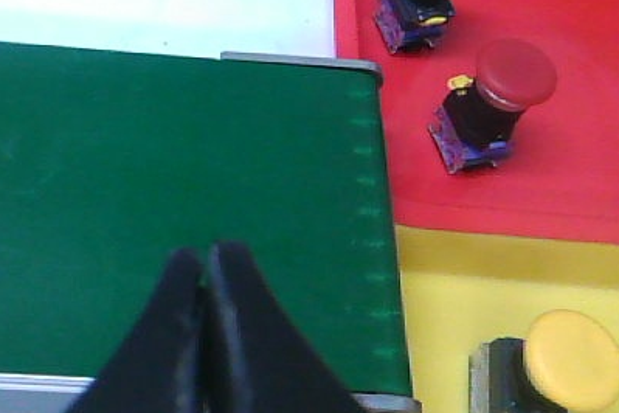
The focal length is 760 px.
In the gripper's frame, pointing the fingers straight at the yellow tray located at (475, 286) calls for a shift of 13 centimeters right and 15 centimeters down.
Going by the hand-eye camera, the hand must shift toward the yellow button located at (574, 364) down.
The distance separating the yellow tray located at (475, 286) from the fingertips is 30 centimeters.
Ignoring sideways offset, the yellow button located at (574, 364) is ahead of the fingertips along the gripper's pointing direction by 14 centimeters.
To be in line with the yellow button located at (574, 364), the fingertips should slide 14 centimeters right.
